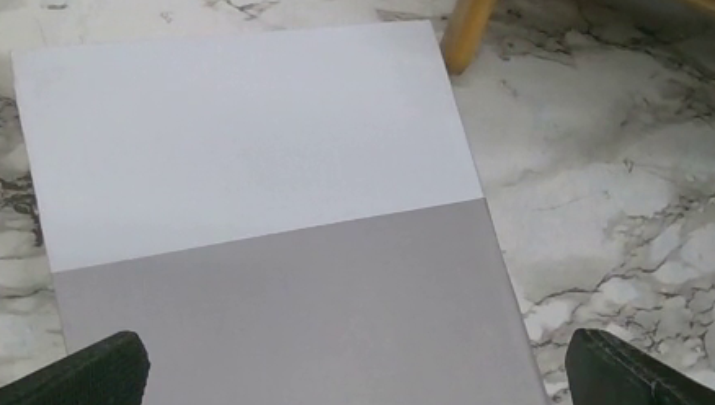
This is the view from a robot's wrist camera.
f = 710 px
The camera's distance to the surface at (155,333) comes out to 249 mm.
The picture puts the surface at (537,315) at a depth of 337 mm.
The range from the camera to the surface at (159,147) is 271 mm.
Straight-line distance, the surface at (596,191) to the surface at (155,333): 238 mm.
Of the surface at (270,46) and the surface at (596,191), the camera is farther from the surface at (596,191).
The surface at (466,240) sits 296 mm from the camera.
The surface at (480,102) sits 370 mm from the camera.
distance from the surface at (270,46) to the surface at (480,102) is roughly 122 mm
